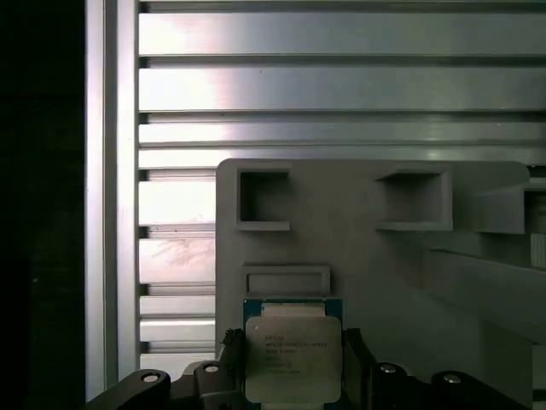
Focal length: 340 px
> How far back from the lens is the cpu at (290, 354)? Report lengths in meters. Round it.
Roughly 0.15 meters
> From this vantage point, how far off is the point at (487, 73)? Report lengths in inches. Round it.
Roughly 9 inches
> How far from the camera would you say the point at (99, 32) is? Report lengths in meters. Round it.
Roughly 0.24 meters
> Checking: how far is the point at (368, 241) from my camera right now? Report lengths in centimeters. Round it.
Roughly 23 centimeters
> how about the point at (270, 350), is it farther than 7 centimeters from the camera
Yes
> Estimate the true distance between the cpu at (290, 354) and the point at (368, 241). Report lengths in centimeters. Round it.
Roughly 11 centimeters
